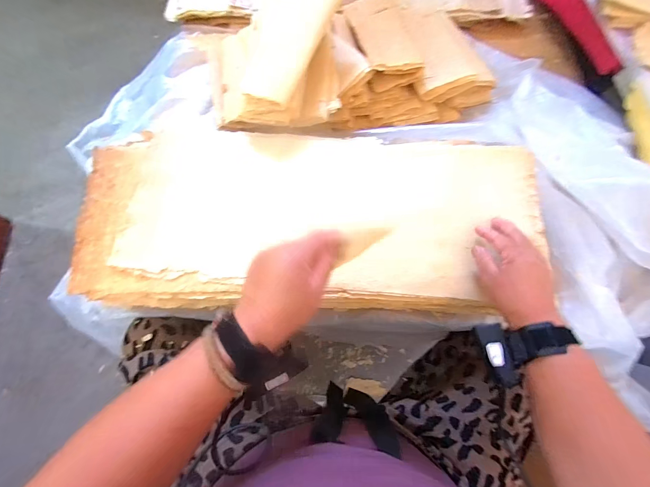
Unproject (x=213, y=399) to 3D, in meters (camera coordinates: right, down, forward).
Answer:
(-0.099, 0.139, 0.266)

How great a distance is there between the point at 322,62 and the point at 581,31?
581mm

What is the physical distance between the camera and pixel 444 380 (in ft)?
1.713

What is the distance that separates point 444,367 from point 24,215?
4.936 ft

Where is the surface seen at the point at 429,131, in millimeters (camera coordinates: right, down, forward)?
(199, -215, 567)

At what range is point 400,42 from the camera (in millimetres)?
640

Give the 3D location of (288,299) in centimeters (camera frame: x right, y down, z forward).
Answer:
(-3.4, 5.3, 28.2)

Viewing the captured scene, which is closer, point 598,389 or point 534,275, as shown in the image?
point 598,389

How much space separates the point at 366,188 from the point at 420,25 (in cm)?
41.6

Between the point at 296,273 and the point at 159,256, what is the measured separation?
0.299m

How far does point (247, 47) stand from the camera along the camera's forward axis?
63.9 cm

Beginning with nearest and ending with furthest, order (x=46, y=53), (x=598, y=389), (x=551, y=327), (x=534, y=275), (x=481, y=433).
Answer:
(x=598, y=389)
(x=551, y=327)
(x=534, y=275)
(x=481, y=433)
(x=46, y=53)

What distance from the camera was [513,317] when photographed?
37.3cm

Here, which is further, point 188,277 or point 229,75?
point 229,75

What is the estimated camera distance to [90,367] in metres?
0.978

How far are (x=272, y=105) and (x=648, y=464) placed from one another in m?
0.621

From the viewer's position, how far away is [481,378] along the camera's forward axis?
0.479m

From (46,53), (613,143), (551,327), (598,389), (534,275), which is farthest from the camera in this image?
(46,53)

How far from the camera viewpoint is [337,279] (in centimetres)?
45.6

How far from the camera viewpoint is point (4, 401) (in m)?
0.919

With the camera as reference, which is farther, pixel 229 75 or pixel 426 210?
pixel 229 75

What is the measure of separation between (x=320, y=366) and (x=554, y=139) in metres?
0.818

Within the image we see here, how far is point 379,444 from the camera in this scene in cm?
35.6
